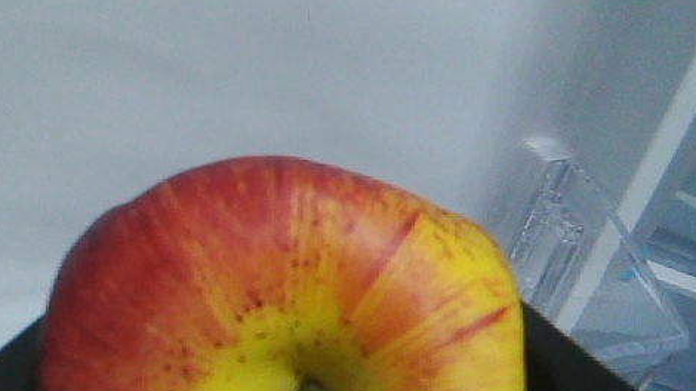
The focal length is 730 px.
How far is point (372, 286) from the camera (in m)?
0.08
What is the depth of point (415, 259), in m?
0.09
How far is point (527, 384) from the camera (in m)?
0.09
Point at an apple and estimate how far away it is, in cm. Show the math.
Location: (280, 353)
Opposite edges: (40, 349), (522, 349)
Span in pixels = 522 − 40 = 482 px
Real span ≈ 5.6 cm
Distance from the camera = focal length × real span / span in pixels = 730 × 5.6 / 482 = 8.5 cm
